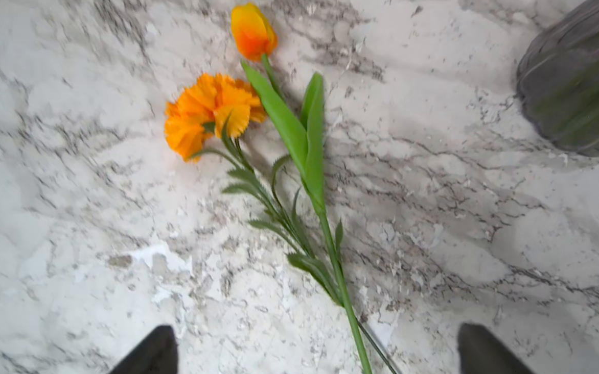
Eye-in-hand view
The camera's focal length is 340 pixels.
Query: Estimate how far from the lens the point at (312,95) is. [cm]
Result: About 26.6 cm
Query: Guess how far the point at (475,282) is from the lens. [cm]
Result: About 24.9 cm
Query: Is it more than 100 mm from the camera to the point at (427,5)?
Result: Yep
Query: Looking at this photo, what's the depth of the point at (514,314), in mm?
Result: About 244 mm
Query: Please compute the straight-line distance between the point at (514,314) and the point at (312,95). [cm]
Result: About 20.7 cm
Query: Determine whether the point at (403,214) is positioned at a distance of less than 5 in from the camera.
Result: Nope
